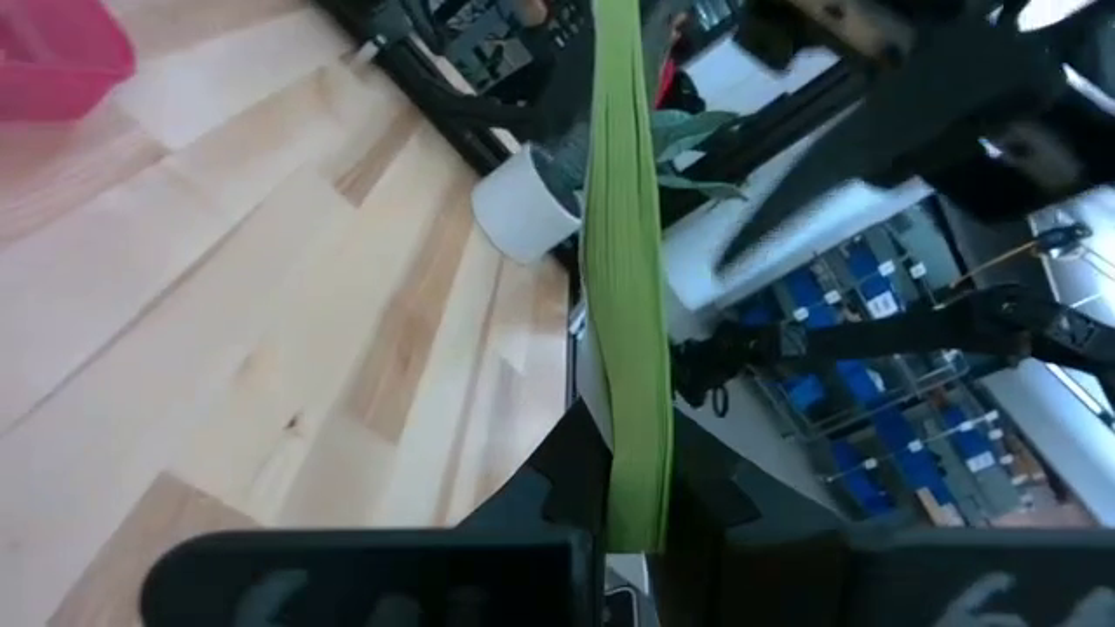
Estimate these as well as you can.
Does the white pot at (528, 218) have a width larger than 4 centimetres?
yep
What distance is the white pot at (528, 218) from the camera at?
roughly 53 centimetres
